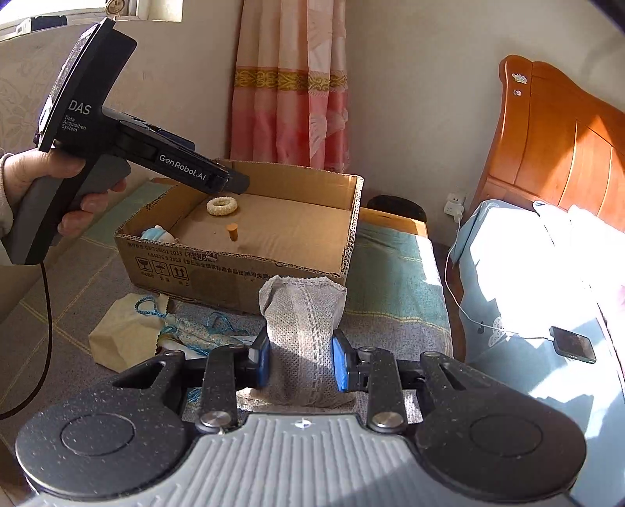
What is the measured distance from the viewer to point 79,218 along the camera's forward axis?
0.16 m

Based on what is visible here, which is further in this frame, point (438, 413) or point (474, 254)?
point (474, 254)

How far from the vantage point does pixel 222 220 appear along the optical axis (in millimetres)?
406

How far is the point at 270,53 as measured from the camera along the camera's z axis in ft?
2.15

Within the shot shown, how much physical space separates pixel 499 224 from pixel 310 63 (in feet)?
2.53

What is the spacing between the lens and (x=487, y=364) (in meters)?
0.61

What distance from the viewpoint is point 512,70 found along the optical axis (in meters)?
0.67

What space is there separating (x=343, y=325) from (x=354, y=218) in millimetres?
119

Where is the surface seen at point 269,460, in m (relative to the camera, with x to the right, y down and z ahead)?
(-0.007, 0.038, 0.048)

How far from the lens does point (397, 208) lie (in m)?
1.20

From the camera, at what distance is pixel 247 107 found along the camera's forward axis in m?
0.76

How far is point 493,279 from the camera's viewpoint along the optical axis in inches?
28.91

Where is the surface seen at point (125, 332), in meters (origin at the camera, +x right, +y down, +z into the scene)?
(-0.162, 0.059, 0.224)

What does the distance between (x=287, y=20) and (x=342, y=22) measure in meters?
0.20

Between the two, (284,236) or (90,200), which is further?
(284,236)

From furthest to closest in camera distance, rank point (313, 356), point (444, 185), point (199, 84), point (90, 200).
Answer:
point (444, 185) → point (199, 84) → point (90, 200) → point (313, 356)

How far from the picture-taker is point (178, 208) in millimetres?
384

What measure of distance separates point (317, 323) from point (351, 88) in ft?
3.80

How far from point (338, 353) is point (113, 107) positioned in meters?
0.55

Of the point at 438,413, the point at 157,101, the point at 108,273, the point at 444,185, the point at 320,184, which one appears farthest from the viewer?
the point at 444,185

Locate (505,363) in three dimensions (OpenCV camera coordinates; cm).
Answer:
(47.4, 22.5, 53.9)

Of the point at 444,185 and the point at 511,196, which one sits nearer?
the point at 511,196

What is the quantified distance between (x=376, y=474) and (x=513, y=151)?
115.7 cm
